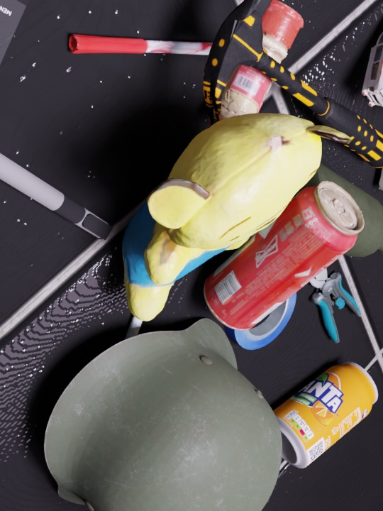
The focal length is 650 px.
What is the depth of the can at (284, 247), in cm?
60.2
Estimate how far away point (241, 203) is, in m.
0.457
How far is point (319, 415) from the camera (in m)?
0.802
